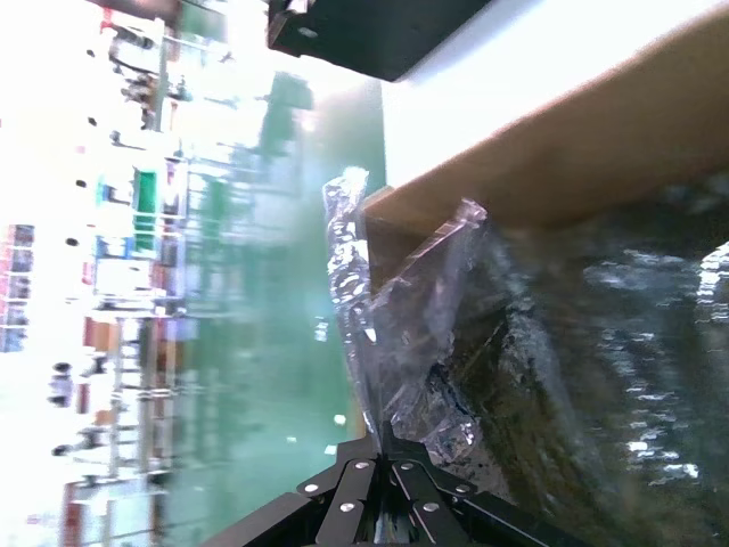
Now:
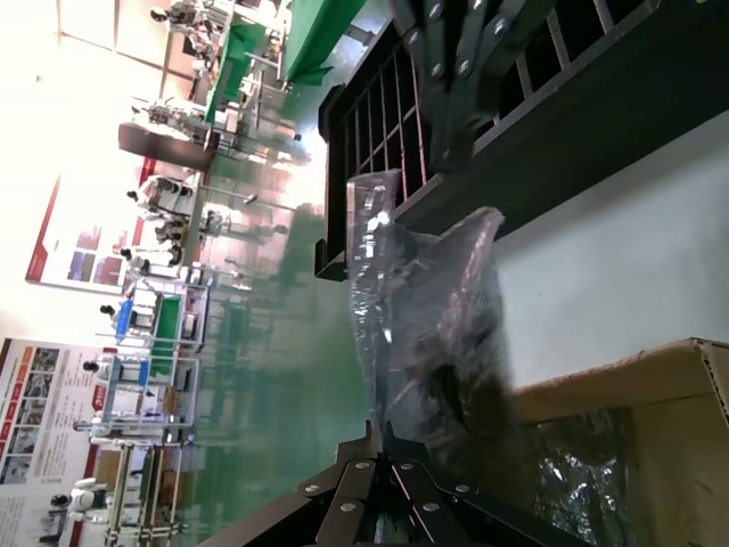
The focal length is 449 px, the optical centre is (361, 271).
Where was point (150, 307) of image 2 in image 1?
[128, 181]
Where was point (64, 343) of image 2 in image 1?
[40, 219]
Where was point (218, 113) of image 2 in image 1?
out of view
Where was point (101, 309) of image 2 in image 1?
[77, 183]
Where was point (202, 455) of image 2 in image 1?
[194, 326]
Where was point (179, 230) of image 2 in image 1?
[146, 91]
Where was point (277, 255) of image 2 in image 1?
[257, 125]
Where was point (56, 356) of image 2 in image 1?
[33, 232]
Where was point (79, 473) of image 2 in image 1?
[76, 342]
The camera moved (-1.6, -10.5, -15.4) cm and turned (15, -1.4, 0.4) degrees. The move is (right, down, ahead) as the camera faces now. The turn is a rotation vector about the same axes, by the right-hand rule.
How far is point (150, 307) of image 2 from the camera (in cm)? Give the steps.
Same point in image 1: (128, 181)
Lens distortion: small
With the camera's turn undone = (128, 181) rotated by (-15, 1.4, -0.4) degrees = (145, 302)
Disparity in x = 145 - 150 = -5 px, too small to triangulate
Estimated depth ≈ 613.3 cm
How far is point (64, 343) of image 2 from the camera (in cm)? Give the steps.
Same point in image 1: (40, 219)
Lens distortion: small
With the camera's turn undone = (40, 219) rotated by (-15, 1.4, -0.4) degrees = (55, 339)
Disparity in x = 55 - 64 = -9 px, too small to triangulate
Estimated depth ≈ 643.9 cm
